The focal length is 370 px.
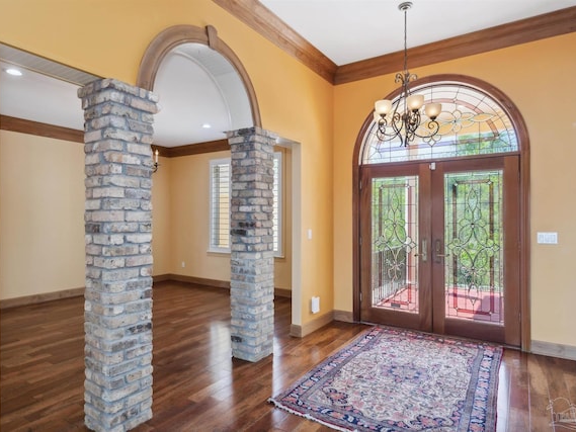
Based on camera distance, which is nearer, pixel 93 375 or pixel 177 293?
pixel 93 375

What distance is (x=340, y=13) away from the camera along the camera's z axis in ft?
11.7

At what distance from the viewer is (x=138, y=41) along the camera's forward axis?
250 cm

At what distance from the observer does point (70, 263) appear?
6503mm

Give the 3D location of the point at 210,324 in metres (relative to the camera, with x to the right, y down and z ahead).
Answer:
(-1.04, 1.45, 4.89)

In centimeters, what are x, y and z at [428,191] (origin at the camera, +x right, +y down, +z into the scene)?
(167, -29, 442)

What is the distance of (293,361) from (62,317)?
12.1 feet

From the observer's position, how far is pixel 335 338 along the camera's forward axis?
168 inches

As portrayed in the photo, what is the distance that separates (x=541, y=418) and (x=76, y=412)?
3.29m

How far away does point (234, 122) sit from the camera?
12.0 feet

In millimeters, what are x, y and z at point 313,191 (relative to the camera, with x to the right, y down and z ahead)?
(314, -304, 4606)

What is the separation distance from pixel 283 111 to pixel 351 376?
2.75 m

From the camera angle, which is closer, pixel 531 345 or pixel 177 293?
pixel 531 345

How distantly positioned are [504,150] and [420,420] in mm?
2982

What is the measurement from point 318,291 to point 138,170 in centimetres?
295

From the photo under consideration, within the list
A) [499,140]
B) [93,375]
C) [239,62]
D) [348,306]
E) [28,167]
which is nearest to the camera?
[93,375]

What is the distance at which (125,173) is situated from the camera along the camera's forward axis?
233 cm

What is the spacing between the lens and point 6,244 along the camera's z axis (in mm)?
5701

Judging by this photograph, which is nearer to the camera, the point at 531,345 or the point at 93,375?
the point at 93,375

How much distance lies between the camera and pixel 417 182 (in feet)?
14.7

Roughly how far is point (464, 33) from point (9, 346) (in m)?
6.07

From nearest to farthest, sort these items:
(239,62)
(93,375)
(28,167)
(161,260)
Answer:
(93,375) < (239,62) < (28,167) < (161,260)

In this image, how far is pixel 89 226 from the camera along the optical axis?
2.33 metres
